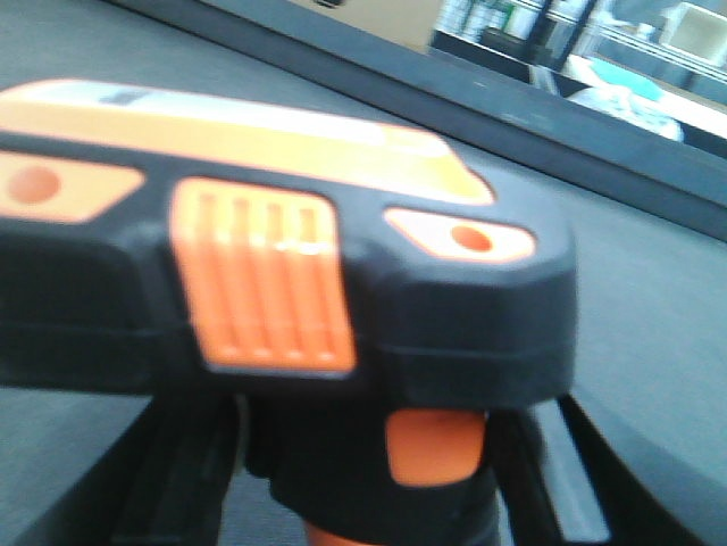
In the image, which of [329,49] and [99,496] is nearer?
[99,496]

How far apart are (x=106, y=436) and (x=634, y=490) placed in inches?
8.33

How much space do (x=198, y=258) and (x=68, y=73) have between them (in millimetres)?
532

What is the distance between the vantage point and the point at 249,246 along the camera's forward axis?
61mm

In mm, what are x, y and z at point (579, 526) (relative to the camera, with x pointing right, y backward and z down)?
(28, -73, 34)

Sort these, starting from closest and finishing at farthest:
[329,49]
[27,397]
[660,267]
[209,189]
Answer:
[209,189] → [27,397] → [660,267] → [329,49]

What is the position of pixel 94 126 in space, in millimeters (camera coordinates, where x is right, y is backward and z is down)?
(-34, -73, -17)

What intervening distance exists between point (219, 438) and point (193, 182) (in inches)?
1.81

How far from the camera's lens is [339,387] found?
0.069 metres

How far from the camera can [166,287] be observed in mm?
61

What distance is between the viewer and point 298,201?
0.066 metres

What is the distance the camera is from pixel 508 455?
0.088m

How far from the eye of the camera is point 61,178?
6.4 centimetres

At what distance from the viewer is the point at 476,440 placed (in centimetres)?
9.1

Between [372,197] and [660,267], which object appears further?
[660,267]

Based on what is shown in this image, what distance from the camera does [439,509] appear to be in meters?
0.095

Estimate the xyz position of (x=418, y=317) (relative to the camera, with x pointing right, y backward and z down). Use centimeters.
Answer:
(0.6, -6.2, 0.7)

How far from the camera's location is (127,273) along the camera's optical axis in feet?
0.195

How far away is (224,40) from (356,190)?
2.462ft

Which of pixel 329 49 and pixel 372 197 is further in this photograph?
pixel 329 49

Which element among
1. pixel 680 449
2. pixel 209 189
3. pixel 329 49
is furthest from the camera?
pixel 329 49
